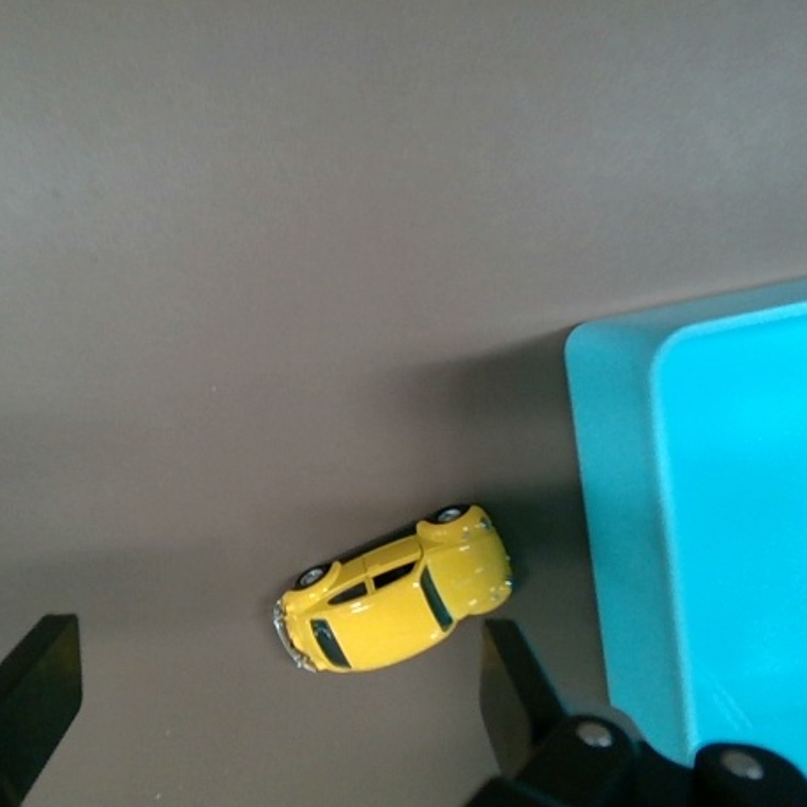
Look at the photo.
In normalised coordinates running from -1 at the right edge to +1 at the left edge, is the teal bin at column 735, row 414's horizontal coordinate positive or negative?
Negative
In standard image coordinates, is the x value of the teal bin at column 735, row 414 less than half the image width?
No
